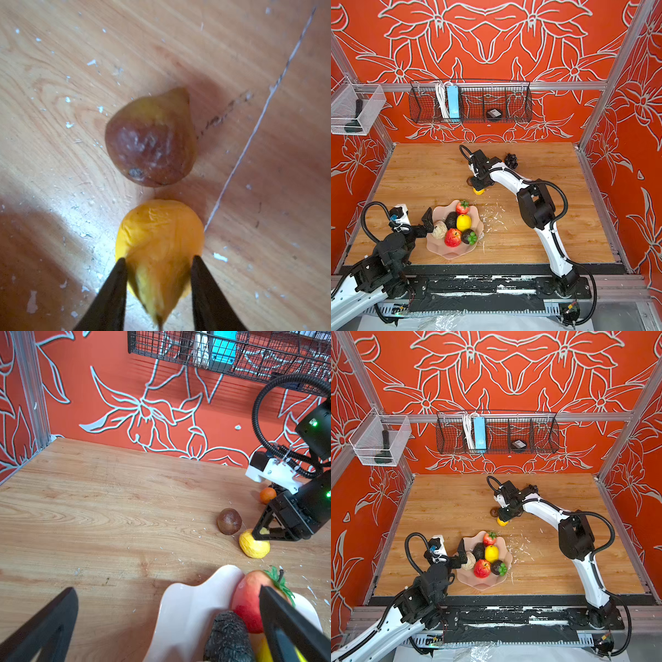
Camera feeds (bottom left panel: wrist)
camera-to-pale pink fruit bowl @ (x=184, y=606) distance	232 millimeters.
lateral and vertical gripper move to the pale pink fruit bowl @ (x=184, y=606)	23 millimeters to the right, then 138 millimeters down.
